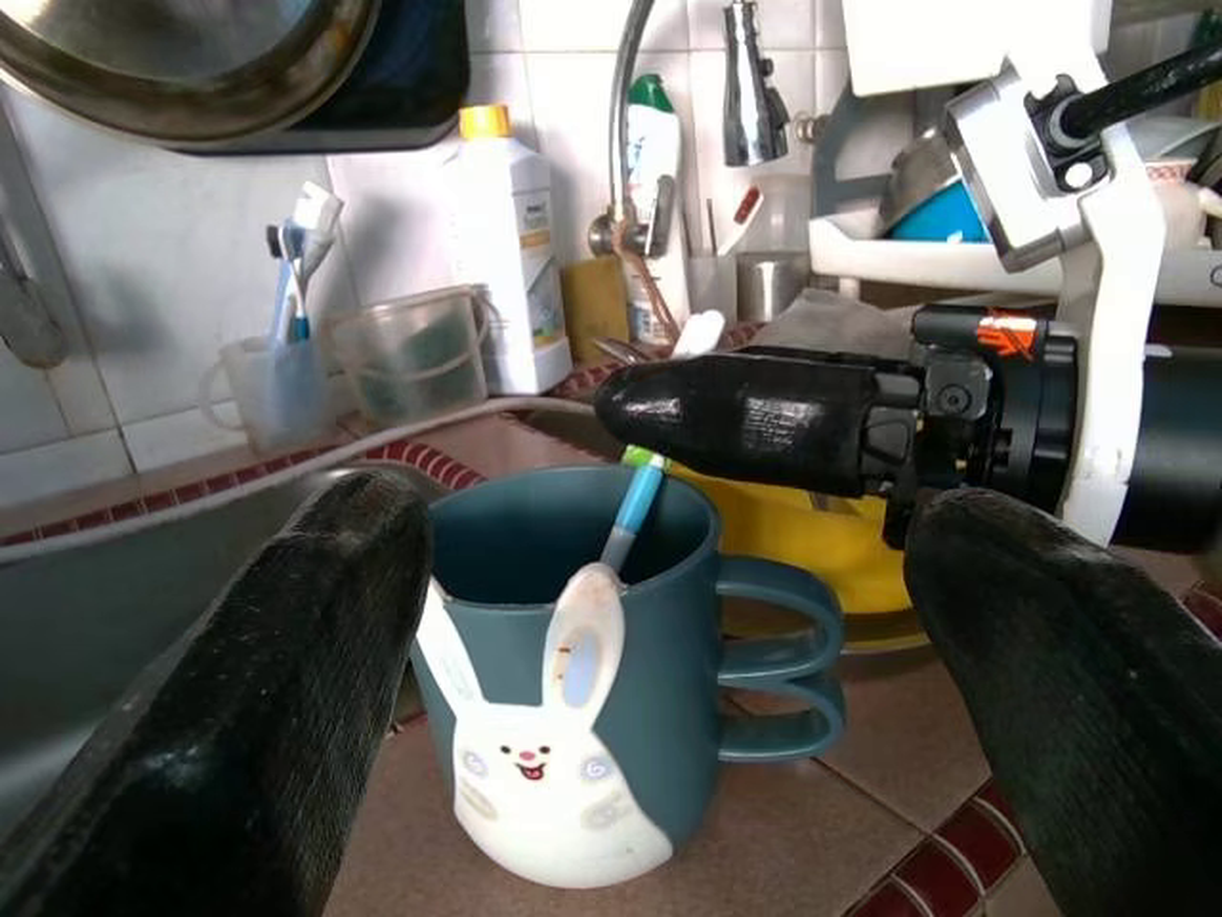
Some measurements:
Give me the depth of the mug at 569,677.
=> around 16.6 centimeters
Could you tell me the width of the mug at 569,677?
=> around 10.3 centimeters
